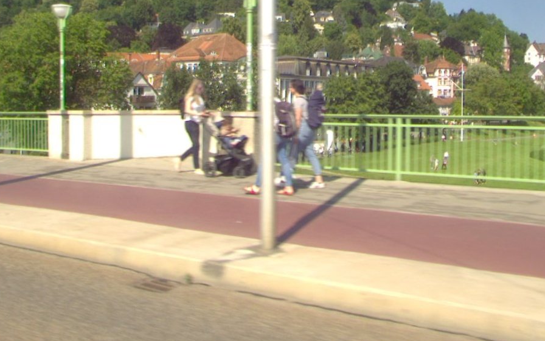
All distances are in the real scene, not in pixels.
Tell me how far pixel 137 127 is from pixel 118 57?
41.6m

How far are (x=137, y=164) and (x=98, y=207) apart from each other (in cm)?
497

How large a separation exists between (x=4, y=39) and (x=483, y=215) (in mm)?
52785

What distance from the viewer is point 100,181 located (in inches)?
399

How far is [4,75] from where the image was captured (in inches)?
1824

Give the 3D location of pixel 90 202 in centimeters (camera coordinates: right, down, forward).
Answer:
(-247, 41, 814)

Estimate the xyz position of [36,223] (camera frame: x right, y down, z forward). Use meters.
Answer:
(-2.74, 0.58, 6.97)

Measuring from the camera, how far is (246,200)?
8193mm

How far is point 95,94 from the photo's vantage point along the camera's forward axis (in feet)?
163

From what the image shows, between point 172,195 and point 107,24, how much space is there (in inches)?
1978

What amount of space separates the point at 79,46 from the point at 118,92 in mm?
5191

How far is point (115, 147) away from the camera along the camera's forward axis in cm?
1375

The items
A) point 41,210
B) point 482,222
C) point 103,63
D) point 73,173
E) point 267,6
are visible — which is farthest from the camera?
point 103,63

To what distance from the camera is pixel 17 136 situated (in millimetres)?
15047

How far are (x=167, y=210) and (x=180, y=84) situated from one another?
2446 inches

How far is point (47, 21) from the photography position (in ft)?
156

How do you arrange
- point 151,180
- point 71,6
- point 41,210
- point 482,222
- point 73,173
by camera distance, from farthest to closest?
1. point 71,6
2. point 73,173
3. point 151,180
4. point 41,210
5. point 482,222

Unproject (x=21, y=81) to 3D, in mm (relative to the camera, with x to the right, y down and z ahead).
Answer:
(-19201, -6515, 44847)

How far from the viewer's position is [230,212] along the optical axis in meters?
7.49

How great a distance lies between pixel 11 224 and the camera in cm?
690

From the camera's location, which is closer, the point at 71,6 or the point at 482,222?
the point at 482,222

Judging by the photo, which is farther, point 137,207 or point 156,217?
point 137,207
